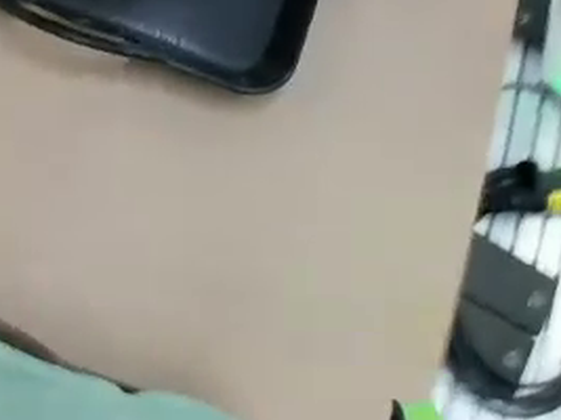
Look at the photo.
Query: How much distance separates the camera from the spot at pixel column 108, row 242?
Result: 46.3 centimeters from the camera.
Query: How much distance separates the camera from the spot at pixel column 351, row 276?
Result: 50.6 centimeters from the camera.
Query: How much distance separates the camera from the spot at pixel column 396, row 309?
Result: 51.2 centimeters from the camera.
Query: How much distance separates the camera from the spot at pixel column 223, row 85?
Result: 47.4 centimeters from the camera.
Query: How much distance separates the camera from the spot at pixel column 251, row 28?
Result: 51.3 centimeters from the camera.
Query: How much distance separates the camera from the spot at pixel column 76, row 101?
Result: 47.1 centimeters from the camera.
